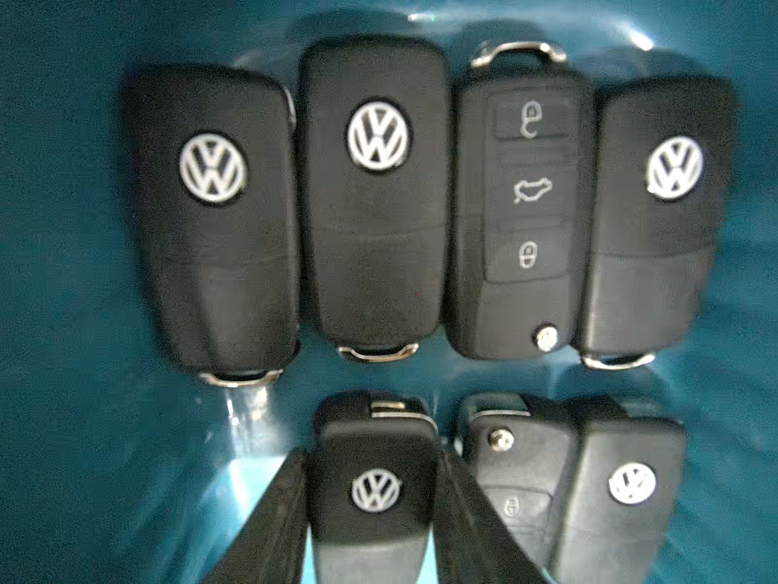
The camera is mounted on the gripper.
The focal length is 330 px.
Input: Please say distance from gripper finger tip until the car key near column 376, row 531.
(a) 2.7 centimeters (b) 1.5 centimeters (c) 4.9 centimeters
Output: (b) 1.5 centimeters
